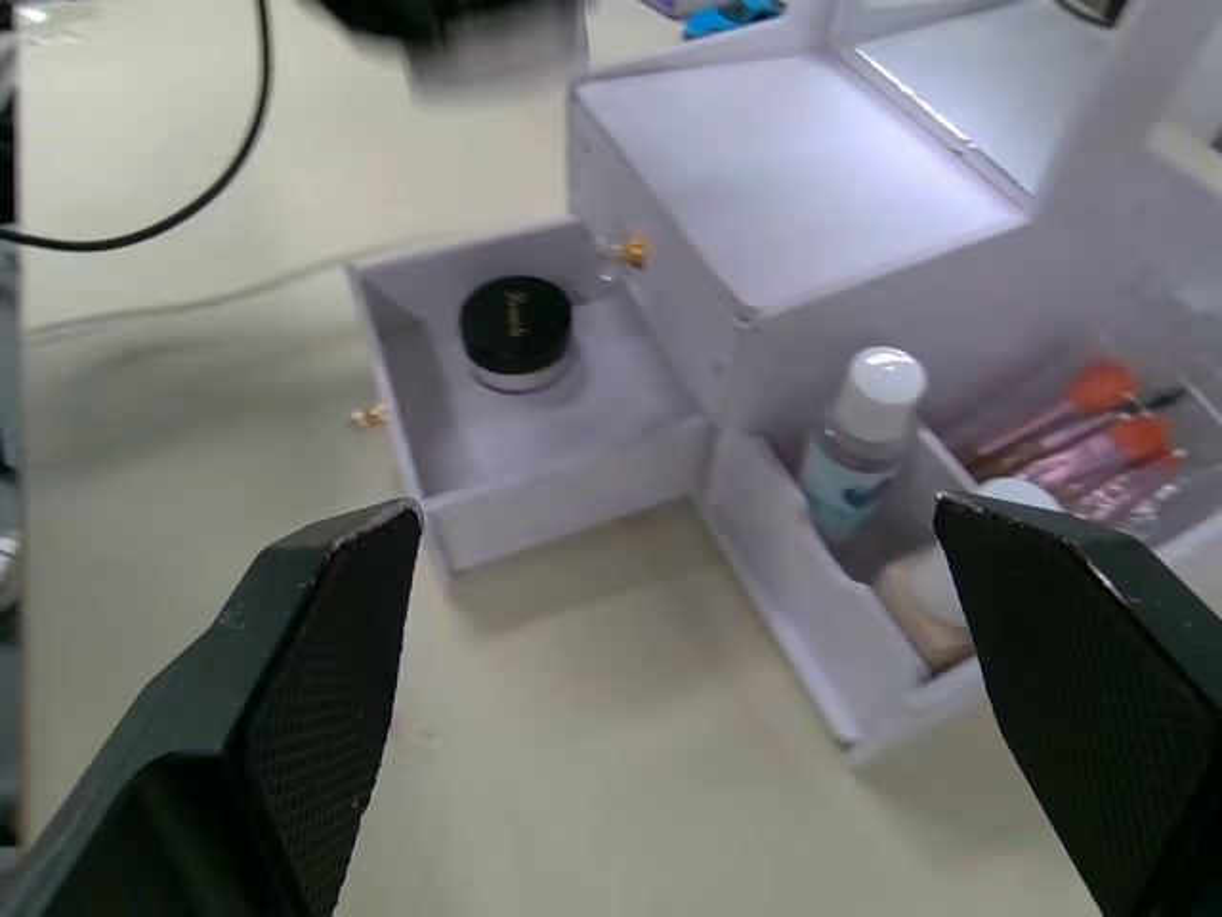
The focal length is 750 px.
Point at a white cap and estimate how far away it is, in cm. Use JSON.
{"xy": [884, 381], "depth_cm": 22.8}
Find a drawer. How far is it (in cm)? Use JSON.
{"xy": [485, 497], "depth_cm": 26.7}
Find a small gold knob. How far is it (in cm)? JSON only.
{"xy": [634, 253], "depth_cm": 29.5}
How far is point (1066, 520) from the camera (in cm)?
8.5
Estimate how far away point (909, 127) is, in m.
0.31
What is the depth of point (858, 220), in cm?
26.9
